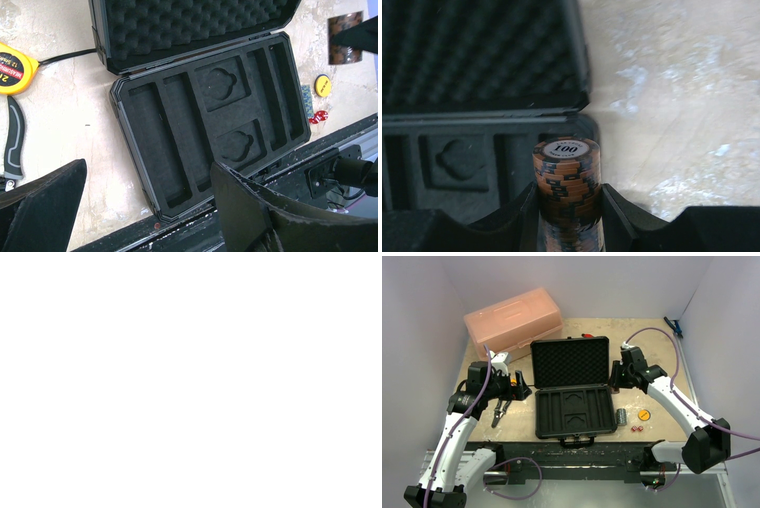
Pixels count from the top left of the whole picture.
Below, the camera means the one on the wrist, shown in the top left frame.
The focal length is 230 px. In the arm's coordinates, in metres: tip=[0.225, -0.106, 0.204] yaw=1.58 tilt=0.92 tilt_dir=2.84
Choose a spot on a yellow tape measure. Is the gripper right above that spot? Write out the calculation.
Yellow tape measure: at (6, 66)
Where the gripper would land: (102, 146)
Gap right in the picture ≈ -0.118 m
Gap up in the picture ≈ 0.098 m
Picture right, in the arm's axes = (cos(yaw), sin(yaw)) = (cos(1.58), sin(1.58)) = (-0.009, 1.000)
Picture up, in the arm's axes = (-sin(yaw), cos(yaw)) = (-1.000, -0.009)
Move = gap right * picture right + gap up * picture up = -0.118 * (-0.009, 1.000) + 0.098 * (-1.000, -0.009) = (-0.097, -0.119) m
Goal = tip + move = (0.225, -0.106) + (-0.097, -0.119) = (0.128, -0.225) m
Length of the move = sqrt((-0.097)^2 + (-0.119)^2) = 0.154 m
Lined up (within 0.02 m)? 0.154 >= 0.02, so no
